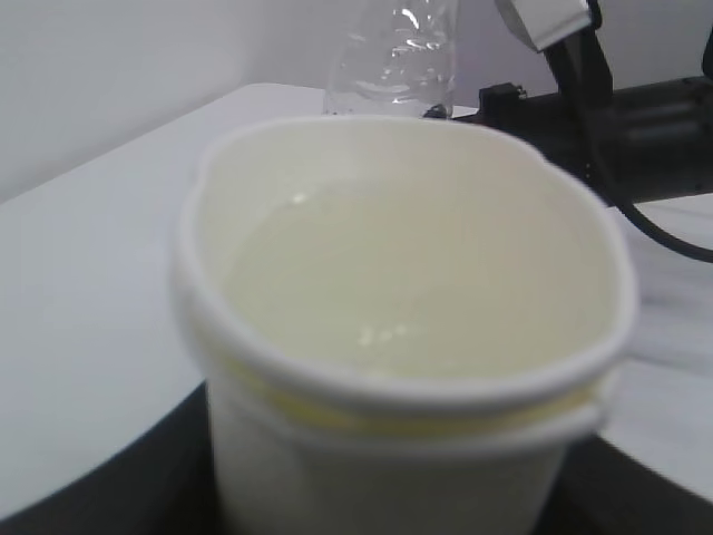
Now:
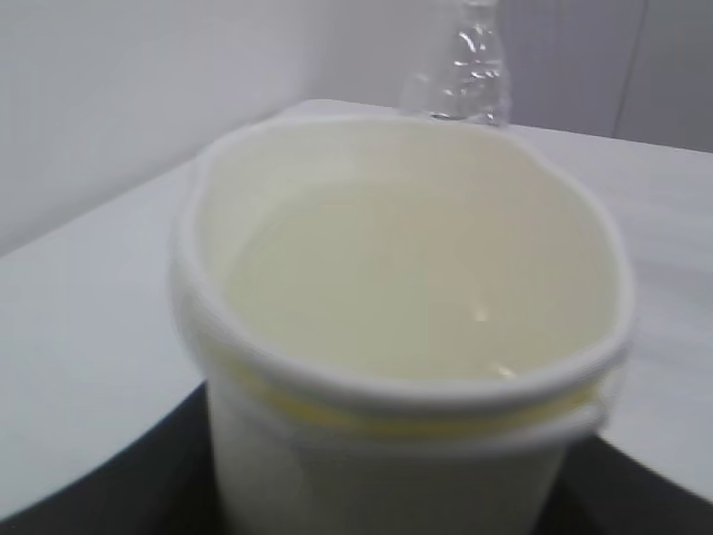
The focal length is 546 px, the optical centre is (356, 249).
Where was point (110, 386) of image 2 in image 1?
out of view
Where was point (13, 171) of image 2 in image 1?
out of view
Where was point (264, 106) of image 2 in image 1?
[193, 91]
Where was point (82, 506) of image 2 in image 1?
on the gripper
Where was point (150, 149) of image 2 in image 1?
[54, 142]
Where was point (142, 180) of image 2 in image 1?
[46, 175]
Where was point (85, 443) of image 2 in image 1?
out of view
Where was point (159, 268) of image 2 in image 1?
[48, 276]
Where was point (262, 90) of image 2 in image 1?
[189, 74]
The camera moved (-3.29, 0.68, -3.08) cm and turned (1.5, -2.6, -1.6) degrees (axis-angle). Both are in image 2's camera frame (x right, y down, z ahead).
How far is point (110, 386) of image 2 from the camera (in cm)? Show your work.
Match in image 1: out of view, so can't triangulate
Estimated depth ≈ 25.2 cm
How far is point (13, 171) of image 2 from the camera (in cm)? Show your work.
Match in image 1: out of view, so can't triangulate
Estimated depth ≈ 34.4 cm
